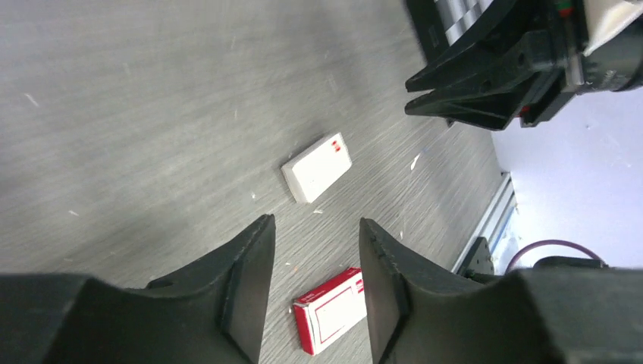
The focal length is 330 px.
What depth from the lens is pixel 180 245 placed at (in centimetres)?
17.9

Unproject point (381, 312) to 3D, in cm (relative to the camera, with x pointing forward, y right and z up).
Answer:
(9.6, 1.8, -3.8)

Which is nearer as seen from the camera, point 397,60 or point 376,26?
point 376,26

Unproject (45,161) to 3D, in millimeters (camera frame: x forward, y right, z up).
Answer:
(140, -119, 10)

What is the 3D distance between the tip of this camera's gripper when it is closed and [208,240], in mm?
77

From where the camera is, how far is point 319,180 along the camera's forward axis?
23.9 cm

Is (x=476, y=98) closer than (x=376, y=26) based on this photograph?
Yes

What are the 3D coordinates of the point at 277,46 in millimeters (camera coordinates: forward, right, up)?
(238, -32, 100)

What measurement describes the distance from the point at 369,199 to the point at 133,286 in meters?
0.202

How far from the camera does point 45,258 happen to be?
138 millimetres

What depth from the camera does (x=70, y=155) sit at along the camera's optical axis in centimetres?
14.7

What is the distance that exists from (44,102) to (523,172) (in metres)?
0.700

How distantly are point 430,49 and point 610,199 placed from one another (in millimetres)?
435

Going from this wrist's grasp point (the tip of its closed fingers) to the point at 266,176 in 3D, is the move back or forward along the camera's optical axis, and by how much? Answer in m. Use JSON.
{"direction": "forward", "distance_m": 0.074}

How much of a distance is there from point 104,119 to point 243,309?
12.5 centimetres

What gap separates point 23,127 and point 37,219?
39 millimetres

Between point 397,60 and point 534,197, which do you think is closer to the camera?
point 397,60

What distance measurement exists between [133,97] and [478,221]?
480 mm

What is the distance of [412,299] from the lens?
64 millimetres

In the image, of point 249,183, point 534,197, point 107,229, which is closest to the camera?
point 107,229

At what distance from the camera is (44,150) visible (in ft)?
0.460

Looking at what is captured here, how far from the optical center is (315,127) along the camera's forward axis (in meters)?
0.261

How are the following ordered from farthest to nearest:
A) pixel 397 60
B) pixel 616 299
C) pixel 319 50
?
pixel 397 60 → pixel 319 50 → pixel 616 299

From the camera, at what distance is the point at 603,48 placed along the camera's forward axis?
176 mm

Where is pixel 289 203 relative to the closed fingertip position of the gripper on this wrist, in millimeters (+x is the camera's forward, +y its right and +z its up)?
(87, -21, 4)

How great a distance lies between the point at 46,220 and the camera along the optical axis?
0.139 meters

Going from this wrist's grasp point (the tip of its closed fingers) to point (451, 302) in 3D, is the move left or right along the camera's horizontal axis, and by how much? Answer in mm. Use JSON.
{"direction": "right", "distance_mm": 21}
